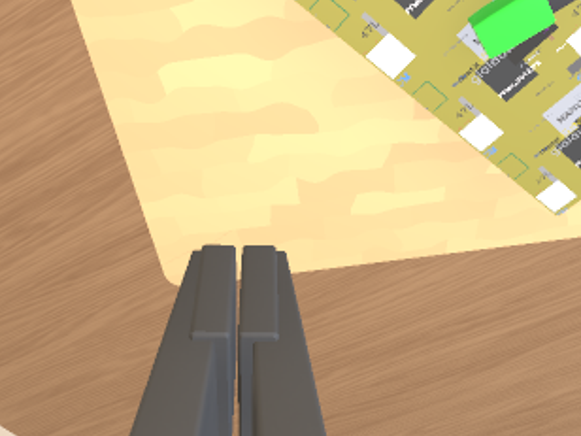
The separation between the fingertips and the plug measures 0.163 m.
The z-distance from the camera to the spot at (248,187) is 0.307 m.
